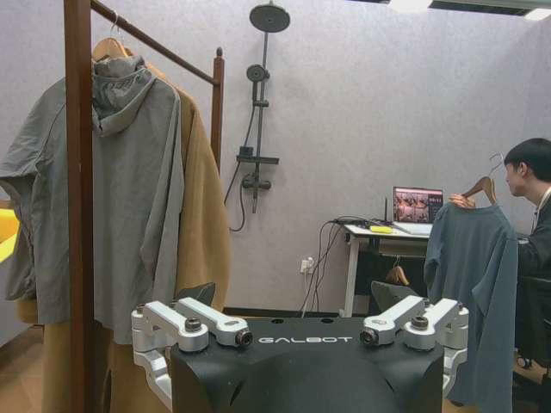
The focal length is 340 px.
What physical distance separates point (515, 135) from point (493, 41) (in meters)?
0.642

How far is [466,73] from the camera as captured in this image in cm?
225.6

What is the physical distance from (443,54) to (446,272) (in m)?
1.614

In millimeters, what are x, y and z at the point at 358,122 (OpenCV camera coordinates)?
(543, -592, 2272)

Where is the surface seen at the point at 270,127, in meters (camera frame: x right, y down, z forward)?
(-0.044, -0.554, 2.260)

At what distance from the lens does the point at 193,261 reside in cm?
75.8

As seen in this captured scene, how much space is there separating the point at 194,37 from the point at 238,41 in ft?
0.949

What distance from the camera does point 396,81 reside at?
88.51 inches

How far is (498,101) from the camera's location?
2283mm

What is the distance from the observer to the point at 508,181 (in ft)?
5.081

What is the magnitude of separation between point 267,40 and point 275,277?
5.153 ft

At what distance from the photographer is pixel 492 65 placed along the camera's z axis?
2.255 metres

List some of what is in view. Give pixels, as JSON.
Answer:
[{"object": "wooden hanger", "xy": [482, 187]}]

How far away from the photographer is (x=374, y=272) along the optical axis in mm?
2020

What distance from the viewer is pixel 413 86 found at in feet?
7.399
